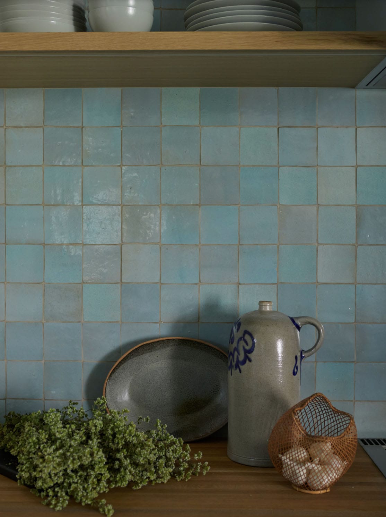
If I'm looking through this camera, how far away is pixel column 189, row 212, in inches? about 75.5 in
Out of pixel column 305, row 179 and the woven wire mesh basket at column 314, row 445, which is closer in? the woven wire mesh basket at column 314, row 445
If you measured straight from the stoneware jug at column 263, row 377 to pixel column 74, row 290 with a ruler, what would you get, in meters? about 0.566 m
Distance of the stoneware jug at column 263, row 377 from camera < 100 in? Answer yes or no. yes
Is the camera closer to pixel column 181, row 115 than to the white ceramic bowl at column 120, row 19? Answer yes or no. no
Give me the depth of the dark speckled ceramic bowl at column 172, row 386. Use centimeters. about 187.2 cm
